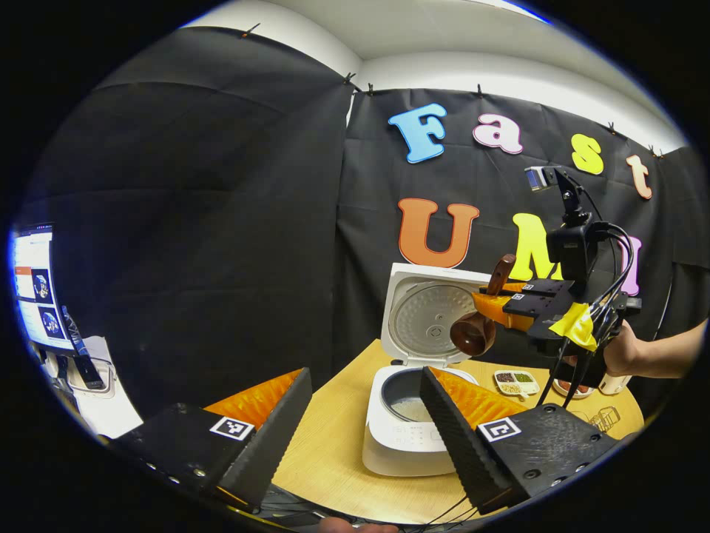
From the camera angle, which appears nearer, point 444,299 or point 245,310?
point 444,299

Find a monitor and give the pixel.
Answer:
(33, 285)

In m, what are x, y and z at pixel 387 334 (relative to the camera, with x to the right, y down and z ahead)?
(0.067, 0.165, 0.478)

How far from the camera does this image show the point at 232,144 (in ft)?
1.915

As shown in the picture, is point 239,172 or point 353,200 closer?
point 239,172

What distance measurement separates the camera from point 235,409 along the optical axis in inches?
3.32

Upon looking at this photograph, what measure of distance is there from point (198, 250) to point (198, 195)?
0.184 meters

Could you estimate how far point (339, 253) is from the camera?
1024 mm

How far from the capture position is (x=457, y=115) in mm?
810

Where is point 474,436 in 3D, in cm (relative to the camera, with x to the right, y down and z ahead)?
(4.5, 7.6, 6.0)

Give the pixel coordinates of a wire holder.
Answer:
(603, 419)

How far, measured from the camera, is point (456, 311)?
1.455 feet

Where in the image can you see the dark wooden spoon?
(474,334)

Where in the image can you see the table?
(325, 451)

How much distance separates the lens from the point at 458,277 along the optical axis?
0.406 meters

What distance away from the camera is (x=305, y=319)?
0.935 meters

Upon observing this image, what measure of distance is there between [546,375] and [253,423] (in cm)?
96.2

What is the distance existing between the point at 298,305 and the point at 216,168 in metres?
0.638

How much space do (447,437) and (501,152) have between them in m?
1.105

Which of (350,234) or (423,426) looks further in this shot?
(350,234)

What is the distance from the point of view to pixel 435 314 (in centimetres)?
45.5

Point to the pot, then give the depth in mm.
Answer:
(412, 406), 438 mm

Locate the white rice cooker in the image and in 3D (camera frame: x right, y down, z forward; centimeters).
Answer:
[400, 444], at (5.5, 27.7, 23.1)
